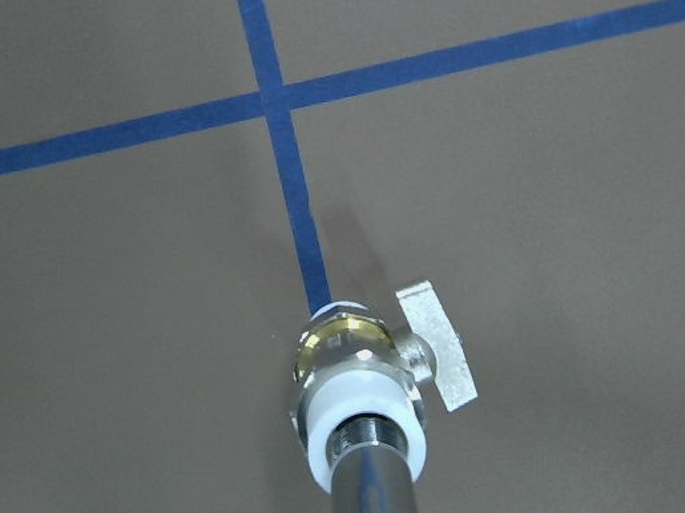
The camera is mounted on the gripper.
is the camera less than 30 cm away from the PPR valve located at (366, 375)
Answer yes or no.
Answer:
yes
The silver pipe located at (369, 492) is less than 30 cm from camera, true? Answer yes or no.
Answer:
yes
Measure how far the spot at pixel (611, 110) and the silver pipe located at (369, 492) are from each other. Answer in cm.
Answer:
18.9
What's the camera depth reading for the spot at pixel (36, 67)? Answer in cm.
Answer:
23.8
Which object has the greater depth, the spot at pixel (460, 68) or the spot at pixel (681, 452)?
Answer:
spot at pixel (681, 452)
